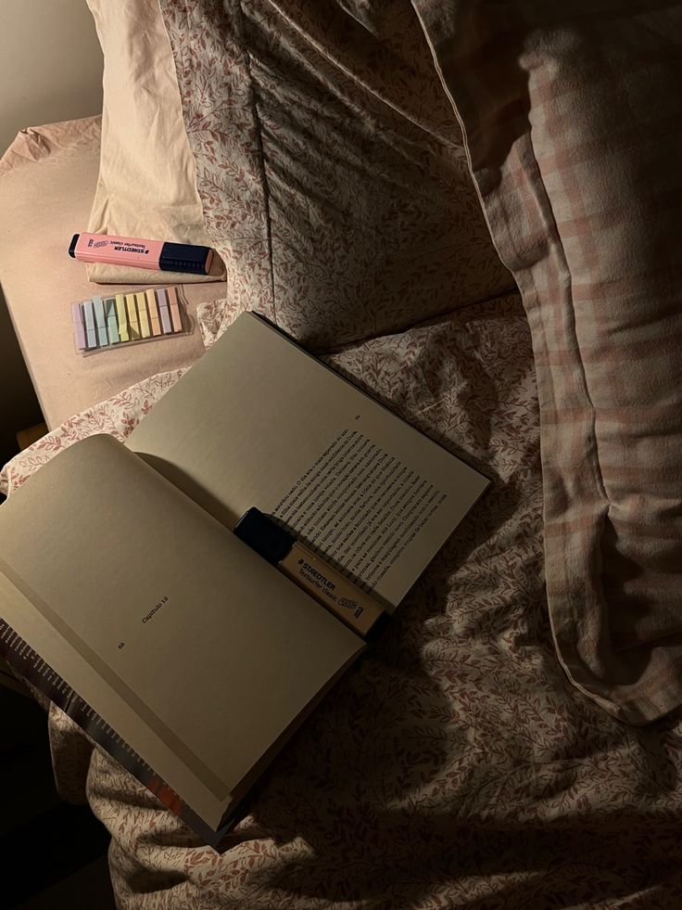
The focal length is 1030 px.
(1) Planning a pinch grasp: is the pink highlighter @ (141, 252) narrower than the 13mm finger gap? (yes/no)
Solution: no
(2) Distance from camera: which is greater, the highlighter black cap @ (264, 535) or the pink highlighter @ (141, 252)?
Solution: pink highlighter
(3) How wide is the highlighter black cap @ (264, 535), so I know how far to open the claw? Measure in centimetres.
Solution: 2.6
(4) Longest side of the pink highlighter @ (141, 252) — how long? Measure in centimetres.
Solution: 13.2
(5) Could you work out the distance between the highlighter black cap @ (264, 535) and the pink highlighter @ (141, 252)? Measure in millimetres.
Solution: 337
